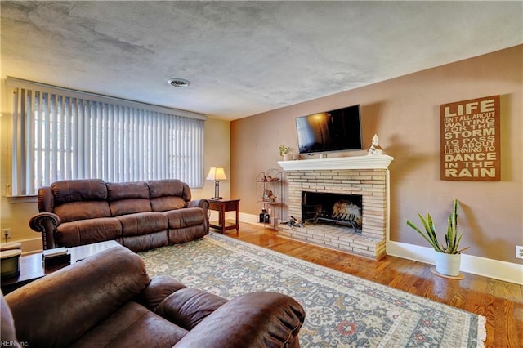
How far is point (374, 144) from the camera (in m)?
3.293
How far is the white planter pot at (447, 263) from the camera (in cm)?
258.2
